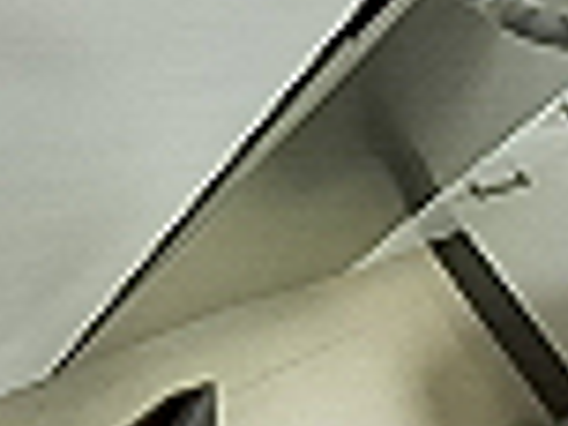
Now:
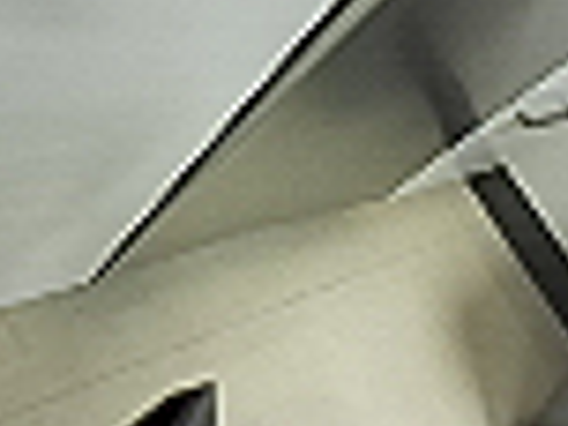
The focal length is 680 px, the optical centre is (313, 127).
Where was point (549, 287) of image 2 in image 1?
[512, 347]
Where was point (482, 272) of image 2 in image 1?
[446, 337]
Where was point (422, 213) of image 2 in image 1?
[385, 282]
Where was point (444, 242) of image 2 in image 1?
[408, 311]
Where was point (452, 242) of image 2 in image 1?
[416, 310]
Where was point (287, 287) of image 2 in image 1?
[252, 367]
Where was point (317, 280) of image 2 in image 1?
[282, 358]
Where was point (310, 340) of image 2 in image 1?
[275, 420]
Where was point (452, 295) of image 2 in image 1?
[417, 364]
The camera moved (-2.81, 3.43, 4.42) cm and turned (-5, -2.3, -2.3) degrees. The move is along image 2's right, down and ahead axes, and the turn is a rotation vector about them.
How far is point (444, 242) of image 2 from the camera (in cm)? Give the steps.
Match in image 1: (408, 311)
Lens distortion: small
Without the rotation = (408, 311) rotated by (5, 2.3, 2.3) degrees = (428, 254)
Disparity in x = 428 − 444 = -16 px
Pixels from centre = 428 − 313 = 115 px
Depth = (focal length × move right − pixels from centre × move ahead) / disparity = (680 × (-2.81) − 115 × 4.42) / (-16) = (-1910.8 − 508.3) / (-16) = -2419.1 / (-16) = 151.2 cm
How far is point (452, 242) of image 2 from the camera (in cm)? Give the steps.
Match in image 1: (416, 310)
Lens distortion: small
Without the rotation = (416, 310) rotated by (5, 2.3, 2.3) degrees = (436, 253)
Disparity in x = 436 − 452 = -16 px
Pixels from centre = 436 − 313 = 123 px
Depth = (focal length × move right − pixels from centre × move ahead) / disparity = (680 × (-2.81) − 123 × 4.42) / (-16) = (-1910.8 − 543.66) / (-16) = -2454.46 / (-16) = 153.4 cm
